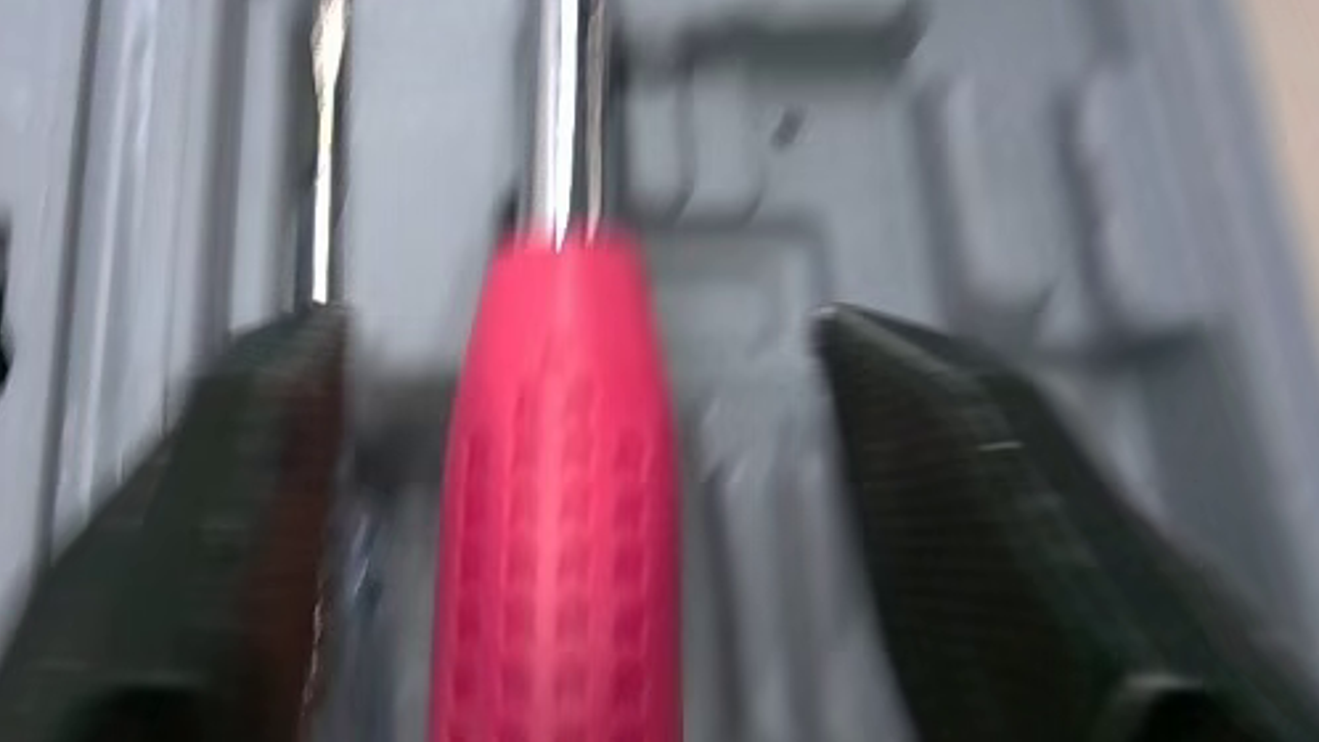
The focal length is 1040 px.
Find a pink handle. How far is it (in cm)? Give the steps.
Location: (557, 706)
Endpoints: (440, 573), (676, 573)
Span in the image = 676 − 440 = 236 px
Physical span ≈ 2.3 cm
Distance = focal length × physical span ÷ span in the image = 1040 × 2.3 ÷ 236 = 10.1 cm
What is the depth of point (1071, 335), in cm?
11.0
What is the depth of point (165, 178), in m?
0.112
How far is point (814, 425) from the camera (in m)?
0.106
